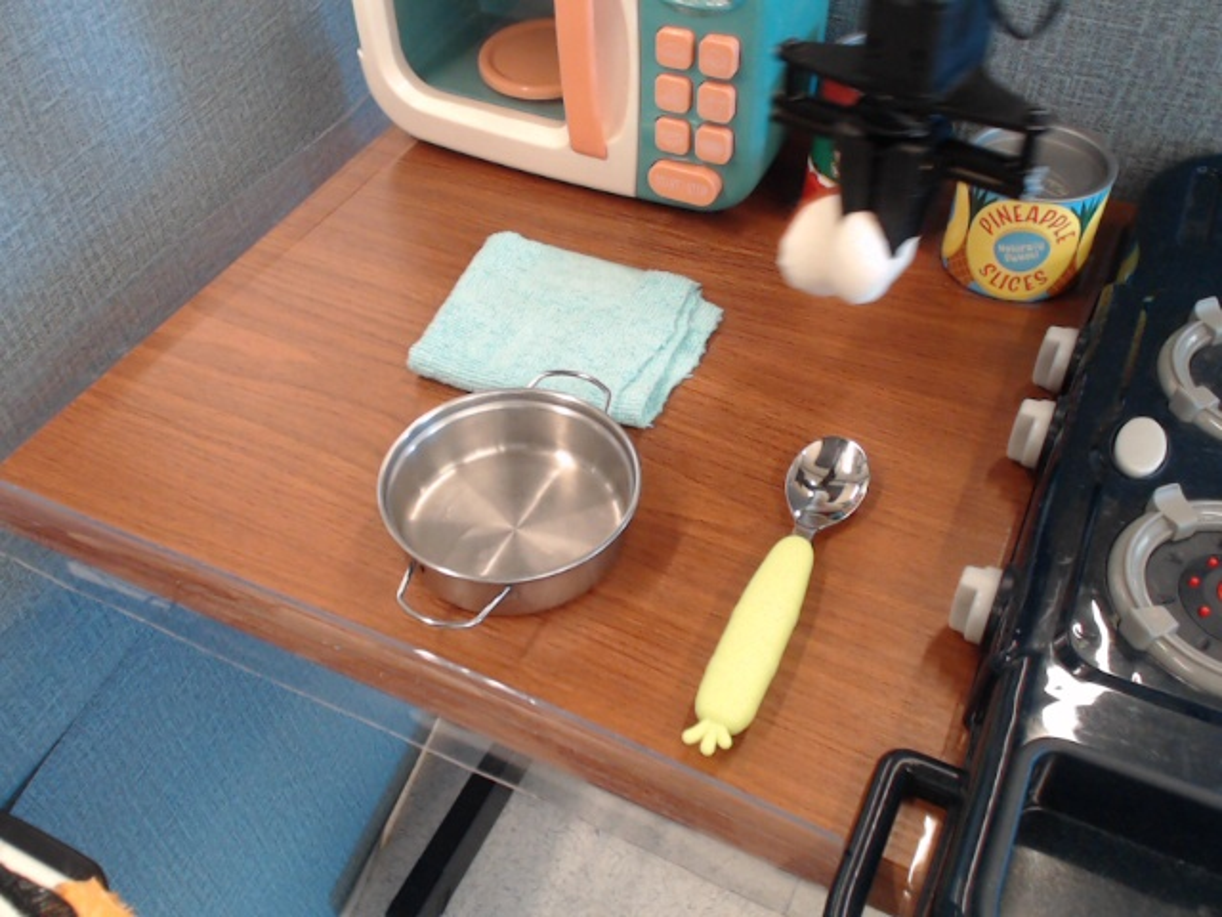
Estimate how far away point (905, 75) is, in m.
0.39
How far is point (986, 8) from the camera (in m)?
0.40
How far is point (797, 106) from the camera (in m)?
0.43
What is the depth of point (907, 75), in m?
0.39
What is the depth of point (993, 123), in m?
0.39
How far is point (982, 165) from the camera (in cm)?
40.0
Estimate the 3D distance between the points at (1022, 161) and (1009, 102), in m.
0.02
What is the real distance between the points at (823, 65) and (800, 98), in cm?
2.2
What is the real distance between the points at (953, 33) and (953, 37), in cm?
0.2
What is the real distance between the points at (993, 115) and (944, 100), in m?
0.02
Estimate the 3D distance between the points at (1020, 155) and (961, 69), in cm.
3.8
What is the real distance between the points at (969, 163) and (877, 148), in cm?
3.5
